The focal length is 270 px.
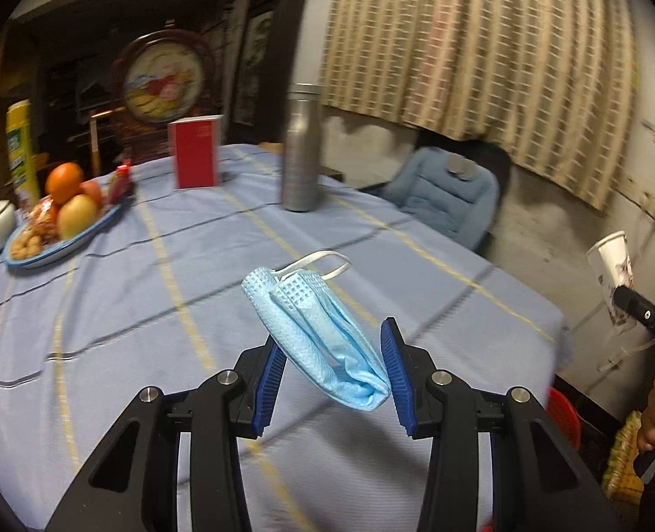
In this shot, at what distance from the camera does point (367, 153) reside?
1.330 m

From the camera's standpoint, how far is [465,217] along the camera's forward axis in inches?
36.58

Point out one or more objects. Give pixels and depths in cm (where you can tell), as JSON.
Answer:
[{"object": "red basket", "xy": [564, 416]}, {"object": "steel bottle", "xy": [300, 152], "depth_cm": 39.5}, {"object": "blue padded chair", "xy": [450, 196], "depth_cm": 96.8}, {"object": "folded blue face mask", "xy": [318, 328], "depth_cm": 9.0}, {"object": "cup", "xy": [612, 271]}, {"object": "red box", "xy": [196, 152], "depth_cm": 45.6}]

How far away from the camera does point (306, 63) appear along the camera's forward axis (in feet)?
4.619

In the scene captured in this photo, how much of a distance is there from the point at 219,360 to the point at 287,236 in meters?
0.213

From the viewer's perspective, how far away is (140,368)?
0.184 m

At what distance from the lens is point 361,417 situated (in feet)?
0.598

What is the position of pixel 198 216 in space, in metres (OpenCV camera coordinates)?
(-0.213, -0.080, 0.406)

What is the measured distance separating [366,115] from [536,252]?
3.420 feet

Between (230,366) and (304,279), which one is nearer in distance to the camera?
(304,279)

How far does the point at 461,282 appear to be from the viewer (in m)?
0.328

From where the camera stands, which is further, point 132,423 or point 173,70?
point 173,70

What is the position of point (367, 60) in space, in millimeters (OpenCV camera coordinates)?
(189, -999, 1032)

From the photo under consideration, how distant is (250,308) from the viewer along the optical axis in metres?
0.263

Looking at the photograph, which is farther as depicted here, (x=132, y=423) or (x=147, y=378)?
(x=147, y=378)

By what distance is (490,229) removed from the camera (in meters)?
0.858

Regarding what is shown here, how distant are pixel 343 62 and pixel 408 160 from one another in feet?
2.249

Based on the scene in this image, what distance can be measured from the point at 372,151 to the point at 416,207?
42.9cm
